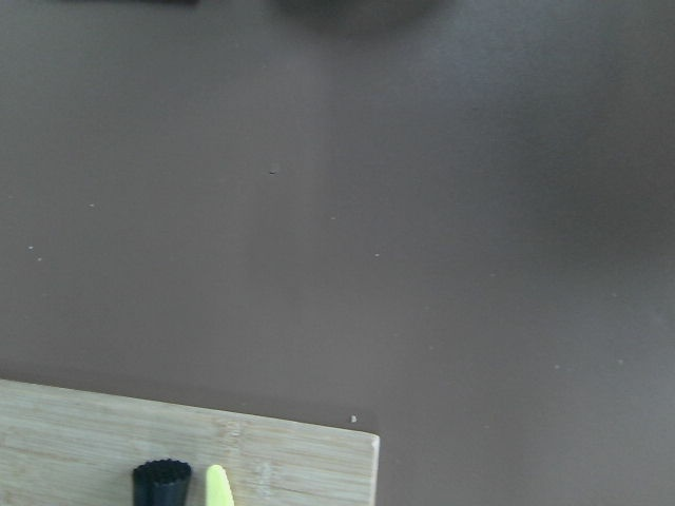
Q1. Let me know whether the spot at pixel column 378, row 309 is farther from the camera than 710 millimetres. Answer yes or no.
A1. no

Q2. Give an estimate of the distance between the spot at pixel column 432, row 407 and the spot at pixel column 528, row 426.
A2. approximately 53 millimetres

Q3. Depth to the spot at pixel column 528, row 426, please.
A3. approximately 273 millimetres

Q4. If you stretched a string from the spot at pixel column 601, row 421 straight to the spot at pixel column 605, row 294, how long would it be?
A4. approximately 69 millimetres

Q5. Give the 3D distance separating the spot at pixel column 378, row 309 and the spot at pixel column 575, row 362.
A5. approximately 113 millimetres

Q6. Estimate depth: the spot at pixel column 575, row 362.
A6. approximately 270 millimetres

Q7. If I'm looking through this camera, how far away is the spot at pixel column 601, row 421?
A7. approximately 266 millimetres

